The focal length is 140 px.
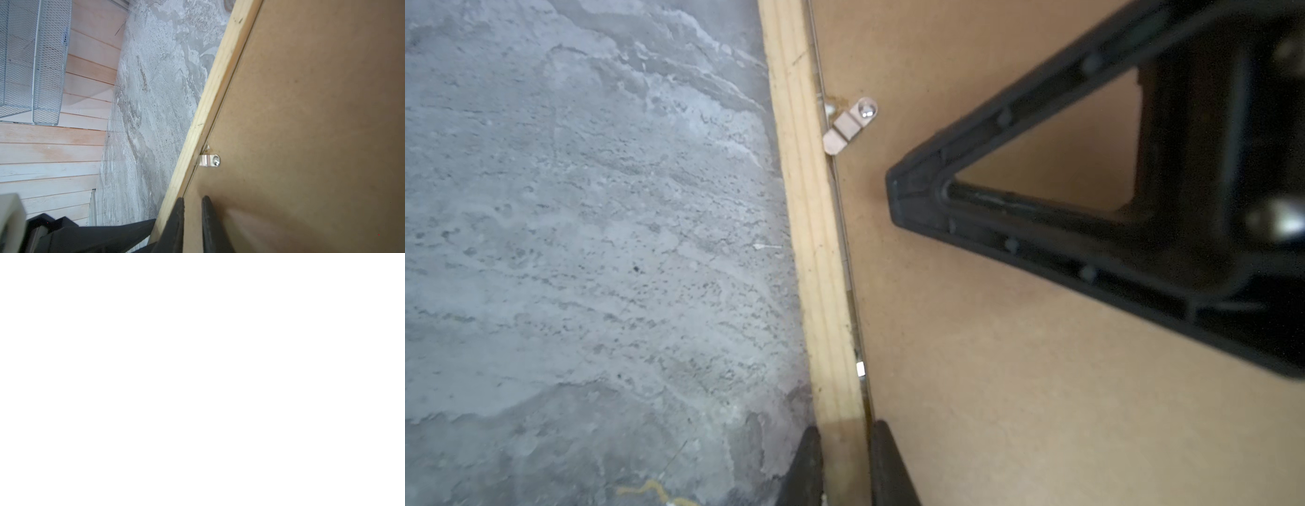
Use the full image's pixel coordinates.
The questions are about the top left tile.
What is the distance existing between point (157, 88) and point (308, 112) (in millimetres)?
194

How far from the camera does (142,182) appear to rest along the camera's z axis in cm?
22.2

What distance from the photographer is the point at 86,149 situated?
22.99 inches

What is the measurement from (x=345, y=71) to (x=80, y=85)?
2.146ft

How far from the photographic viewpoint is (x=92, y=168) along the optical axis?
24.61 inches

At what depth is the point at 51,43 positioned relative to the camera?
1.193ft

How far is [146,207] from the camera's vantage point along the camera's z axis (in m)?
0.200

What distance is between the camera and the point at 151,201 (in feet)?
0.631

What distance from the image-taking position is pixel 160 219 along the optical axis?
13.1 centimetres

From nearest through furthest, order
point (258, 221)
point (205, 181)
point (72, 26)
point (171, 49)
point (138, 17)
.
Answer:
point (258, 221) → point (205, 181) → point (171, 49) → point (138, 17) → point (72, 26)

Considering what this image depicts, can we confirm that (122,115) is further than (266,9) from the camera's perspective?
Yes

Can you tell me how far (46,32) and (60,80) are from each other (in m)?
0.109

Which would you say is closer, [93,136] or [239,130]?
[239,130]

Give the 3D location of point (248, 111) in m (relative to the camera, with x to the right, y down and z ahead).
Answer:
(0.030, -0.006, 0.076)

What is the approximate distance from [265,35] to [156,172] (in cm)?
17.9

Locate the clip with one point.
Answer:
(209,160)

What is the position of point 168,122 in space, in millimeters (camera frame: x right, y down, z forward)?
(-32, -2, 179)

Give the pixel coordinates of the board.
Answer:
(306, 110)

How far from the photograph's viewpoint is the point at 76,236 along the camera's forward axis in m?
0.113
